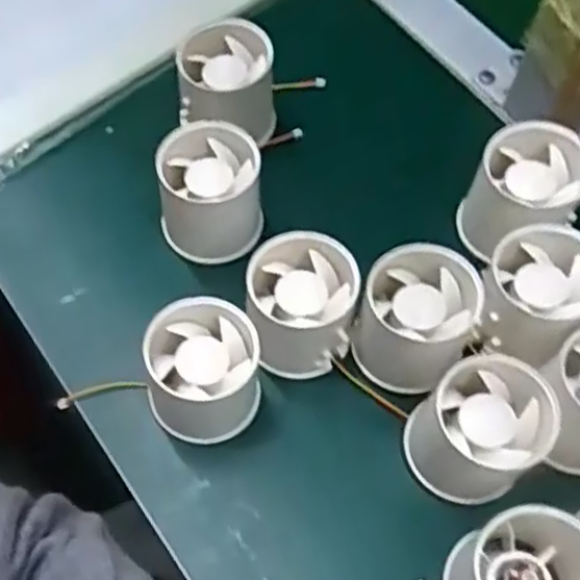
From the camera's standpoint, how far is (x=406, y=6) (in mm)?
499

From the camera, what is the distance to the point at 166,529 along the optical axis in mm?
341

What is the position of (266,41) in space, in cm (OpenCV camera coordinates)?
(-1.4, -12.9, 42.0)

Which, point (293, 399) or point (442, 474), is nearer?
point (442, 474)

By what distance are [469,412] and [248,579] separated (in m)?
0.12

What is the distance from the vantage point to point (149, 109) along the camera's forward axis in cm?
47.3

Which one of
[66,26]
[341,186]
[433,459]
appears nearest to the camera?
[433,459]

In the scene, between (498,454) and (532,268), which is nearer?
(498,454)

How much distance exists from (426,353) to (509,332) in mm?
47

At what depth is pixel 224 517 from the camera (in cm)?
34.5

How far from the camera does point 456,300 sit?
1.187 ft

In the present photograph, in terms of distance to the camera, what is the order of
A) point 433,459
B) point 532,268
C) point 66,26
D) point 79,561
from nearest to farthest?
point 79,561 → point 433,459 → point 532,268 → point 66,26

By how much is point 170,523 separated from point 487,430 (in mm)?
151

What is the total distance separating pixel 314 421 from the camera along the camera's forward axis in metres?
0.37

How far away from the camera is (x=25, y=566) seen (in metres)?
0.26

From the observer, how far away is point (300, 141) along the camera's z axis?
1.520 feet

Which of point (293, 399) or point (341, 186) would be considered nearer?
point (293, 399)

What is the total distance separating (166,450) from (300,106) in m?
0.23

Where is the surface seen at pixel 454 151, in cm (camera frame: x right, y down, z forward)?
(9.8, -8.1, 48.4)

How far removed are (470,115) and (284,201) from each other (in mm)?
122

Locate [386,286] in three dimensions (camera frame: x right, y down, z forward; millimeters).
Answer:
(45, 0, 368)

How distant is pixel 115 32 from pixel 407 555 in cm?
41.2

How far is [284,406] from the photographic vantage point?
1.223 ft
